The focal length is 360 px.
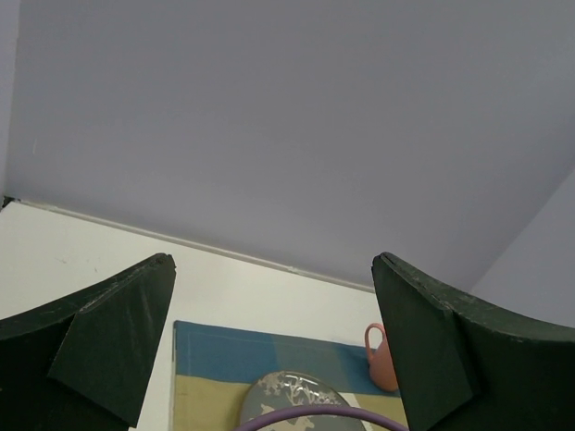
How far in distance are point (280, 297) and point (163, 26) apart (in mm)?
555

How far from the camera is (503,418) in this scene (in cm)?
6.6

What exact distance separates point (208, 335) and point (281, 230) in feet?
1.047

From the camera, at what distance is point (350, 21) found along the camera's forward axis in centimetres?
63.9

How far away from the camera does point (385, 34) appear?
2.165ft

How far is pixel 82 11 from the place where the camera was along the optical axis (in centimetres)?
57.1

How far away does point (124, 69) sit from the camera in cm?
62.3

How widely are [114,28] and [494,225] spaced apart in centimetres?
96.5

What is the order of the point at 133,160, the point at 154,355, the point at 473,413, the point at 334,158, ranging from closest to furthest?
1. the point at 473,413
2. the point at 154,355
3. the point at 133,160
4. the point at 334,158

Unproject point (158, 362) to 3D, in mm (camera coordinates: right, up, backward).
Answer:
(-187, -213, -521)

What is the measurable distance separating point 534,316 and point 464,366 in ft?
3.329

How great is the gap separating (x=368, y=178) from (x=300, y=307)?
324 millimetres

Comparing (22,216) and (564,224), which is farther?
(564,224)

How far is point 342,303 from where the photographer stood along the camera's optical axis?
0.856m

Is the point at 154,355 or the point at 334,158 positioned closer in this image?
the point at 154,355

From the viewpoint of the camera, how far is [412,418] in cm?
10.8

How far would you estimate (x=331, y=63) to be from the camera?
67.2cm

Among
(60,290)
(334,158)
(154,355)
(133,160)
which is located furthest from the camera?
(334,158)

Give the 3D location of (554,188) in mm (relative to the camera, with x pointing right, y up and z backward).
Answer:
(680, 70, -914)

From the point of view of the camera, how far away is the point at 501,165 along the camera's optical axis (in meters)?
0.851

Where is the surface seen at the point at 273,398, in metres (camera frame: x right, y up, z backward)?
(-0.021, -0.276, -0.541)

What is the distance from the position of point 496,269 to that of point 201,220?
0.823 meters

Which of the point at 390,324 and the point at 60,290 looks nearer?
the point at 390,324
